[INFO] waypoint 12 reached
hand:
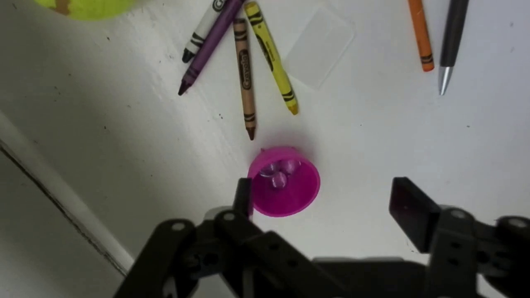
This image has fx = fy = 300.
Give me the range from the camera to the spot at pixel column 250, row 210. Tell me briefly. The depth is 13.1 centimeters.
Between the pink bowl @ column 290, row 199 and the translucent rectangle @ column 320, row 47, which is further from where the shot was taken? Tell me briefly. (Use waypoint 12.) My answer is the pink bowl.
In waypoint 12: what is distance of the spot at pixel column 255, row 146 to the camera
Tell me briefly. Somewhere near 25.4 centimeters.
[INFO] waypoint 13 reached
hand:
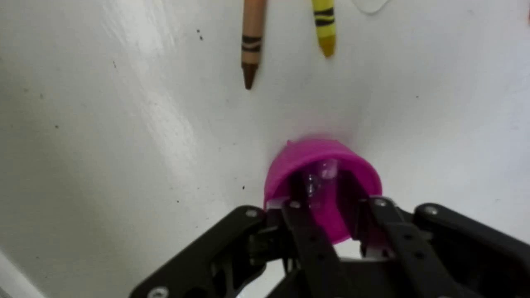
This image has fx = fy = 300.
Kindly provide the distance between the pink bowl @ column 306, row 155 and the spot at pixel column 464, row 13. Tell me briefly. ~10.3 centimeters
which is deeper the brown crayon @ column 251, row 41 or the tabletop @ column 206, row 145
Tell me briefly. It would be the tabletop.
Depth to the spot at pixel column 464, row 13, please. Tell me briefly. I'd say 14.7 centimeters.
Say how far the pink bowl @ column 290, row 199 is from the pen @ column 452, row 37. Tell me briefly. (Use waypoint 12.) 17.6 centimeters
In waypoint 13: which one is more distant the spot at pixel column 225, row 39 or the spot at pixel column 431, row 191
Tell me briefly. The spot at pixel column 431, row 191 is deeper.
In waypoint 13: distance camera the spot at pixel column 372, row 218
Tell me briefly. The camera is 11.7 centimeters from the spot at pixel column 372, row 218.
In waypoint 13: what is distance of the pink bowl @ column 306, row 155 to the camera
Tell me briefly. 14.8 centimeters from the camera.
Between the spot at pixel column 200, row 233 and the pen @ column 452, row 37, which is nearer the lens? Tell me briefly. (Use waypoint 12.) It looks like the spot at pixel column 200, row 233 is nearer.
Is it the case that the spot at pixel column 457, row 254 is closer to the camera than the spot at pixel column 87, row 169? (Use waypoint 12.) Yes
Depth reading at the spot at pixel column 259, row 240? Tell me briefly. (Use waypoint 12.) Somewhere near 9.7 centimeters.
